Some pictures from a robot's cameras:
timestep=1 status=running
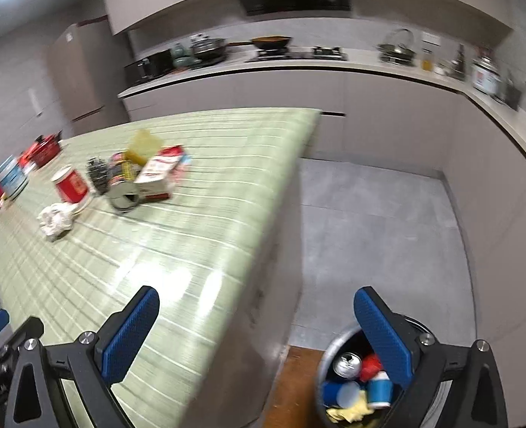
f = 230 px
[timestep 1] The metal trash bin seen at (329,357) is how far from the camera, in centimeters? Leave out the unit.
30.5

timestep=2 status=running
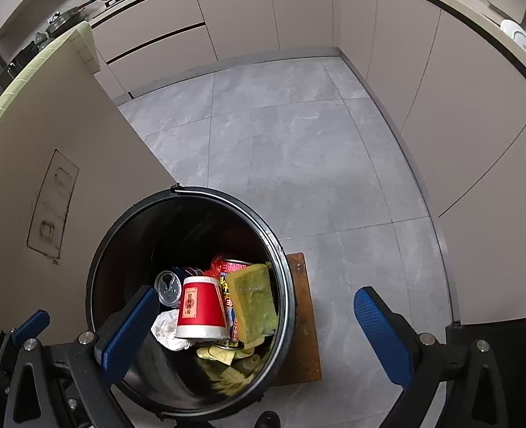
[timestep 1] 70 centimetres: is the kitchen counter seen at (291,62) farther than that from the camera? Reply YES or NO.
YES

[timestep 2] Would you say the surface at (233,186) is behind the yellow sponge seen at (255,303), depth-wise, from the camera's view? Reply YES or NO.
YES

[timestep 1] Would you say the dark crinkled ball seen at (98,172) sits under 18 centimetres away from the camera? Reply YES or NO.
NO

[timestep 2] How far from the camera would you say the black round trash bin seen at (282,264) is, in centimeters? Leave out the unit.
19.2

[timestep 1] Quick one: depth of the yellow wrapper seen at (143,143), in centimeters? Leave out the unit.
38.1

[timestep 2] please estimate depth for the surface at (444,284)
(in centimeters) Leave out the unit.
72.1

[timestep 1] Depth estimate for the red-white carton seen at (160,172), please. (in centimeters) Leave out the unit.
32.0

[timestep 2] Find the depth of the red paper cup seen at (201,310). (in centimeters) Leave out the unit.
25.3

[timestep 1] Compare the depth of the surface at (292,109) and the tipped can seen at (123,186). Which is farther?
surface at (292,109)

